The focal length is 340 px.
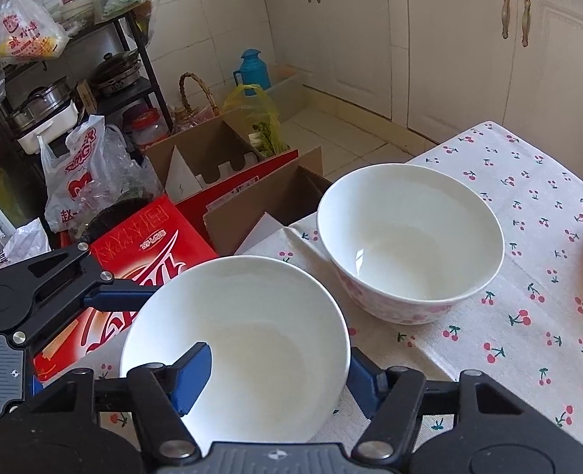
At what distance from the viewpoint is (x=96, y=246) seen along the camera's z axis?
20.21 inches

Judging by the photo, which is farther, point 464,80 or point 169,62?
point 169,62

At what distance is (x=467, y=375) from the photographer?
0.083 metres

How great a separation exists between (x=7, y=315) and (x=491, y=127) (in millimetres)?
478

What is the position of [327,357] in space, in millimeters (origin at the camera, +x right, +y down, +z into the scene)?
(16, 52, 140)

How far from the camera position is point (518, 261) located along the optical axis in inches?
8.56

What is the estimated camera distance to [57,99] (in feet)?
2.876

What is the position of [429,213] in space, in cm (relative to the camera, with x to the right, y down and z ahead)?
(9.4, -1.7, 21.6)

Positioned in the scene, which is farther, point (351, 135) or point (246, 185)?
point (351, 135)

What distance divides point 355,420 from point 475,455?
0.131 metres

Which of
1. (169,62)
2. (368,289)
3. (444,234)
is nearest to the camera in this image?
(368,289)

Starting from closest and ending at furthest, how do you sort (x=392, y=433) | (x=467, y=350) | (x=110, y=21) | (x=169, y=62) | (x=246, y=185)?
(x=392, y=433), (x=467, y=350), (x=246, y=185), (x=110, y=21), (x=169, y=62)

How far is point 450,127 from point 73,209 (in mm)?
1281

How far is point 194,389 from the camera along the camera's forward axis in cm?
10.7

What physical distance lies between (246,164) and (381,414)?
982mm

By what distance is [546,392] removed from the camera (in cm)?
14.9

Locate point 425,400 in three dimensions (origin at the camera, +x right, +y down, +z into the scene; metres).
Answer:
(0.040, 0.046, 0.084)

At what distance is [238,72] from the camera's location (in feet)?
4.639

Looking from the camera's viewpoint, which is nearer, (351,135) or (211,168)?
(211,168)

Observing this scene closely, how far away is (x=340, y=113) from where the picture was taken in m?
1.468

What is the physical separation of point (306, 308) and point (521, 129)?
38.69 inches

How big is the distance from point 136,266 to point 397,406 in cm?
46.7

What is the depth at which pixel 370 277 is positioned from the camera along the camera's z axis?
22.5 centimetres
